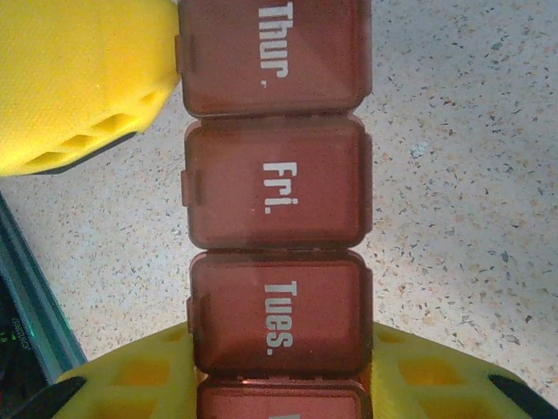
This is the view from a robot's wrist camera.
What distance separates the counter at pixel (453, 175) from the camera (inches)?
about 7.3 inches
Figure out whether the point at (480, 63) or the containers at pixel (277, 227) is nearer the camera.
the containers at pixel (277, 227)
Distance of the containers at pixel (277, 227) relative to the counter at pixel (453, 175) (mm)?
about 151 millimeters
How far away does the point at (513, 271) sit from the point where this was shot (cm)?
about 16.4 centimeters
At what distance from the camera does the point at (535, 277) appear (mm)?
about 159 millimeters
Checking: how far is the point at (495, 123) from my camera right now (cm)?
about 18.2 centimeters
